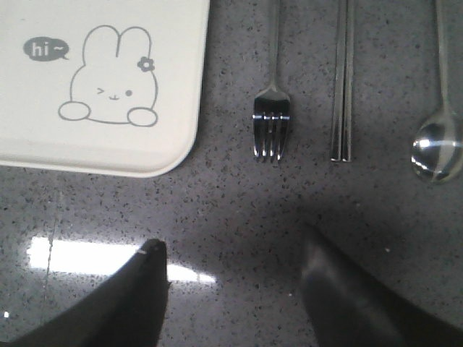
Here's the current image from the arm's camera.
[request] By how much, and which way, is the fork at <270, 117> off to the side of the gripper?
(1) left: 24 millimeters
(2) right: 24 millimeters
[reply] (2)
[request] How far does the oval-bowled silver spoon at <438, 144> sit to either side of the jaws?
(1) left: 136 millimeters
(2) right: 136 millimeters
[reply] (2)
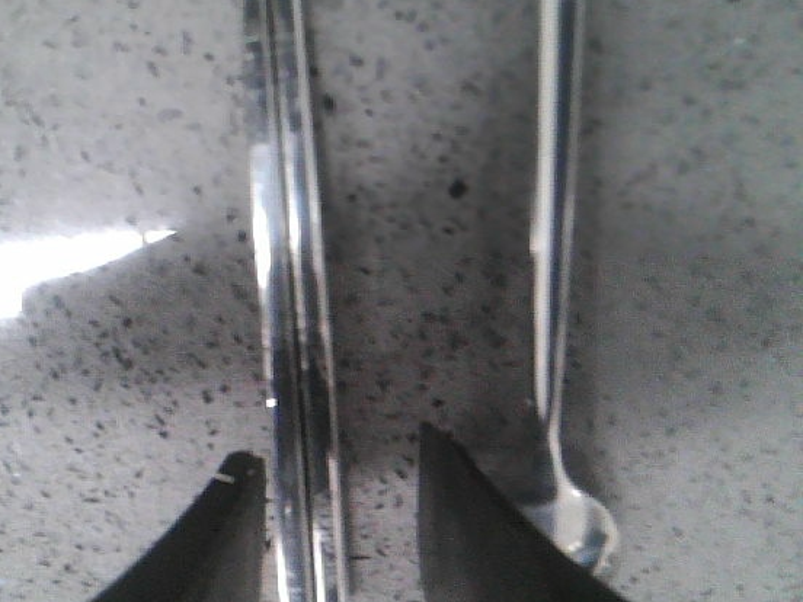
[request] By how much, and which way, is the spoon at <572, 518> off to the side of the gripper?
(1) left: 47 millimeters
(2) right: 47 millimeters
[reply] (2)
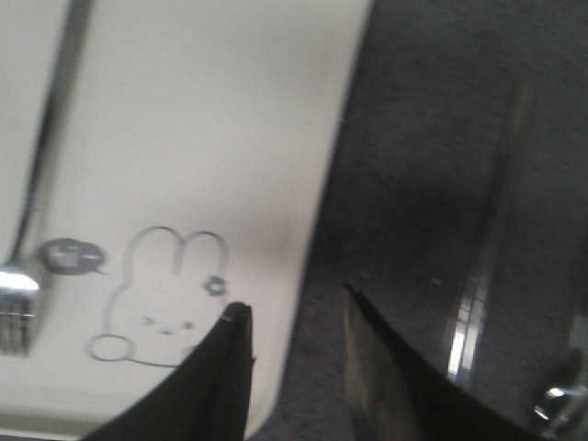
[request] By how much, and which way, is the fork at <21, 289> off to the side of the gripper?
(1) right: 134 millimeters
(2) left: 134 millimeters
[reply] (2)
